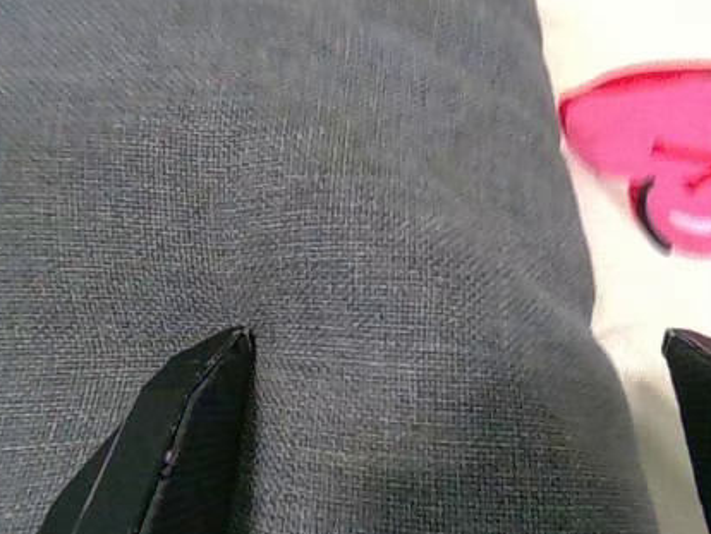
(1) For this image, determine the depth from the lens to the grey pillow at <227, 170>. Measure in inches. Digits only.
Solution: 4.6
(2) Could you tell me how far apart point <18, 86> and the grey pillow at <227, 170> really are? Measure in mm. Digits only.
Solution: 43
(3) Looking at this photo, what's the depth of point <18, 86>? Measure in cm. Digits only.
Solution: 12.7
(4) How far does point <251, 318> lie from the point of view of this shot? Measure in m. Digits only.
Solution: 0.110
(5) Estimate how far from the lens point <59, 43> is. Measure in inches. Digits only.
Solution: 5.2
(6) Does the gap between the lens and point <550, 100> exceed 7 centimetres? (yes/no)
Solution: Yes
